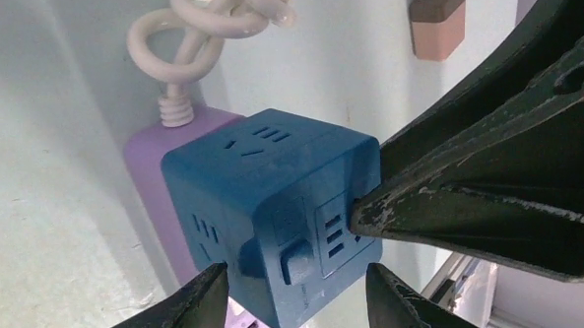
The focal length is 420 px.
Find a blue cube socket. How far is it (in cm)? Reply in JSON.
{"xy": [269, 177], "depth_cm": 13.4}
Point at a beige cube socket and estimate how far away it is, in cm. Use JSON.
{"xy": [436, 7], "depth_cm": 30.1}
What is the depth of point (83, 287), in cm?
18.3
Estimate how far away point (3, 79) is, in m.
0.14
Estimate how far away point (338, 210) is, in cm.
14.9
